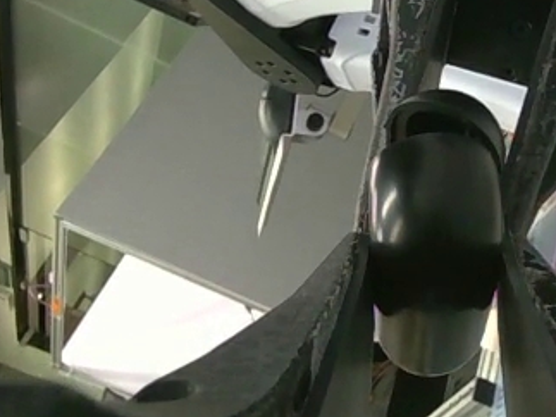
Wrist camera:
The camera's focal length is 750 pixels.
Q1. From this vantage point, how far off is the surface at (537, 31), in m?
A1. Maybe 0.197 m.

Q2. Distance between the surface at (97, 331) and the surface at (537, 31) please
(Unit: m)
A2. My estimate is 2.474 m.

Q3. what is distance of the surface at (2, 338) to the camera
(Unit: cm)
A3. Depth: 504.9 cm.

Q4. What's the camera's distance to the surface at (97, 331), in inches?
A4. 100.6 in, roughly.

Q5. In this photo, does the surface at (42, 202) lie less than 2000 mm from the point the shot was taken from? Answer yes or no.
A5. No

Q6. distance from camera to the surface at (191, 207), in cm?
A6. 251.3 cm, roughly.

